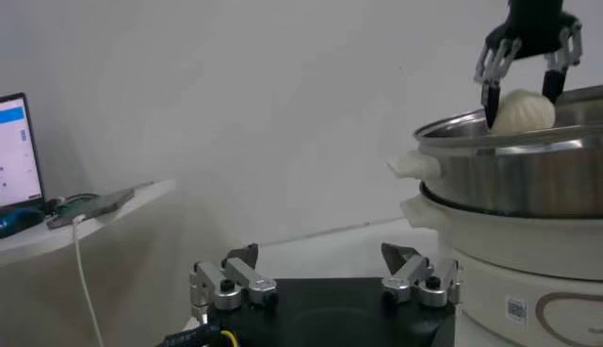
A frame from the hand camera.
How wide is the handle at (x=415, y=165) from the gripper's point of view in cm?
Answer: About 5.7 cm.
